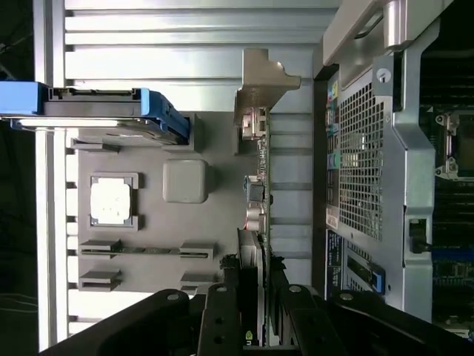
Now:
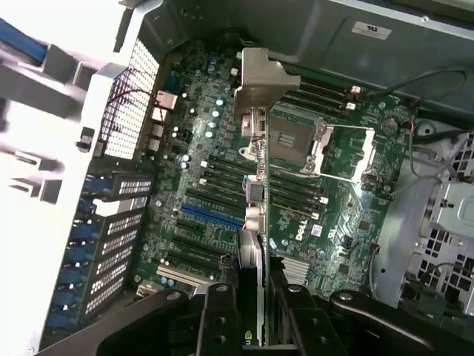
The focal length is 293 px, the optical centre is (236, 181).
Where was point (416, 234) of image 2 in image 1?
out of view
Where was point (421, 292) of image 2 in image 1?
out of view
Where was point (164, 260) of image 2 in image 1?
hidden
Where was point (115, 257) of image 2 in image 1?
hidden
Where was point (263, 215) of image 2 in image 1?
moved
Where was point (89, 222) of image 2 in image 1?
hidden
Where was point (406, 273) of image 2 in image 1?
out of view
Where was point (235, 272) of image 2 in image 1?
on the gripper
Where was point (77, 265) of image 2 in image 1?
out of view
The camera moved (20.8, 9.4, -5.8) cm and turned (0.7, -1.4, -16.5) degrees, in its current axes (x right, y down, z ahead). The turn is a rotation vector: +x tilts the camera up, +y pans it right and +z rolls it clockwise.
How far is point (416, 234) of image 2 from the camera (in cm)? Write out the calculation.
Same point in image 1: out of view, so can't triangulate
Depth by eye ≈ 36.4 cm
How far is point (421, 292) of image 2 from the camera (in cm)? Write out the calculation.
Same point in image 1: out of view, so can't triangulate
Depth by eye ≈ 28.4 cm
